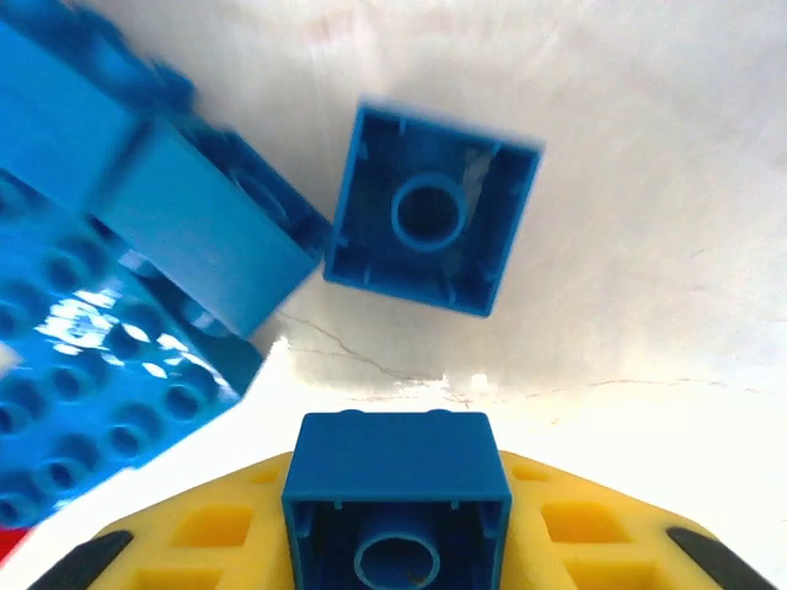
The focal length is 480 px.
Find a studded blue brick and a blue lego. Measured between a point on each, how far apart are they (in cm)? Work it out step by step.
Studded blue brick: pixel (116, 377), depth ≈ 9.5 cm
Blue lego: pixel (397, 498), depth ≈ 6.8 cm
Difference in the image plane ≈ 5.7 cm
Depth difference = 9.5 - 6.8 = 2.7 cm
Total distance = √(difference in the image plane² + depth difference²) = √(5.7² + 2.7²) = 6.3 cm
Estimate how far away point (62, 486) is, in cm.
10.2
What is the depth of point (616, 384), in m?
0.118
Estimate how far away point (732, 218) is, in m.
0.105
